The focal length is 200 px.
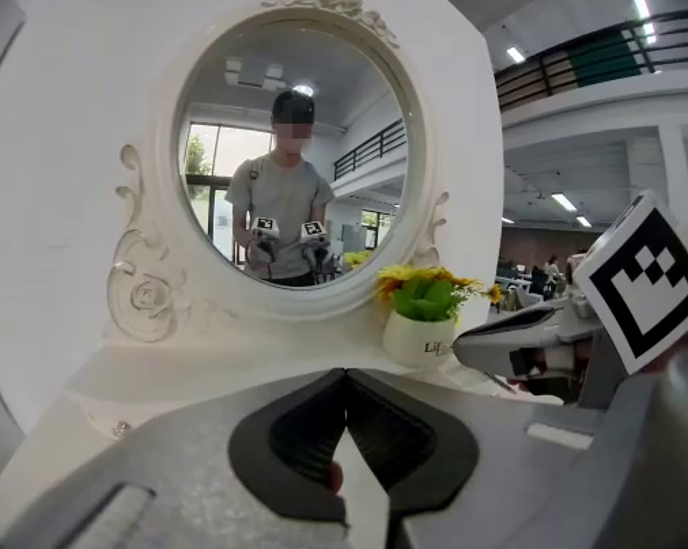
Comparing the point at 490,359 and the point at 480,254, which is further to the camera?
the point at 480,254

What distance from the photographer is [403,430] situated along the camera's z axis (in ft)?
0.21

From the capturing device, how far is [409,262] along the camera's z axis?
0.42 metres

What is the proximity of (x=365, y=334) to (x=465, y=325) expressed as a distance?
389 mm

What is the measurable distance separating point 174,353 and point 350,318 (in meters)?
0.32

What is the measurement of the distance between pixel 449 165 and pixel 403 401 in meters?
0.53

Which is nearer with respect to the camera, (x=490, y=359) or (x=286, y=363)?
(x=490, y=359)

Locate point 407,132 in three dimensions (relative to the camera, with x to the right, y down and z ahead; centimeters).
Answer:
(14.1, -31.5, 39.1)

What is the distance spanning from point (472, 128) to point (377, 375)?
687mm

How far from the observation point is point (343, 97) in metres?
0.34

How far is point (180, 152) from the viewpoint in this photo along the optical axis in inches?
9.29

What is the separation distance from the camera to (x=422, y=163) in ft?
1.29

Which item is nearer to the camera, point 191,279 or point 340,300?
point 191,279

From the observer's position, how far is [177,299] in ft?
0.88

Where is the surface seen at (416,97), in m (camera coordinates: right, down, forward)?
(0.159, -0.384, 0.348)

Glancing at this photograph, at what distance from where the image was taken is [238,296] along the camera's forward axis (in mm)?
298

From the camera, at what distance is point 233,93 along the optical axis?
262 mm

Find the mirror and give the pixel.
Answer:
(295,155)

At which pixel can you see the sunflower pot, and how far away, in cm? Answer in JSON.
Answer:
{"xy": [423, 329], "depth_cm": 30.4}
